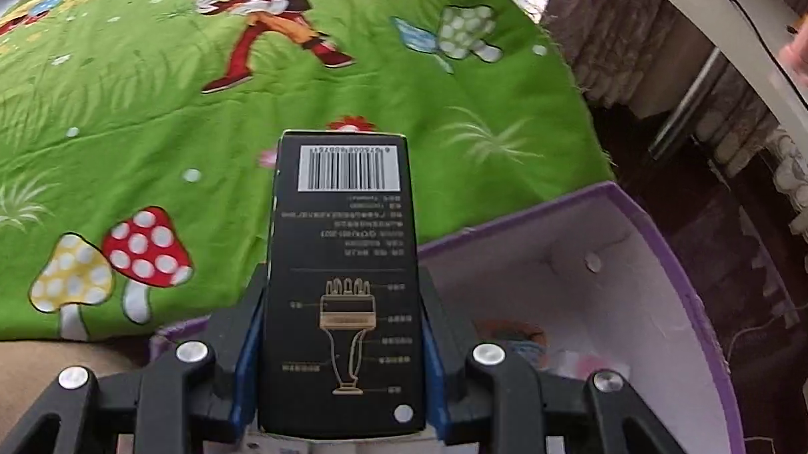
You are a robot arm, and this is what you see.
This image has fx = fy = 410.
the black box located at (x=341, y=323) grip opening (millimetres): 36
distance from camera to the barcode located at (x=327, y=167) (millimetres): 114
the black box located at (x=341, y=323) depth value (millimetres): 90
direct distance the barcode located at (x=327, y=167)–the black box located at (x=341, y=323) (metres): 0.04
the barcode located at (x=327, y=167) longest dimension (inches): 1
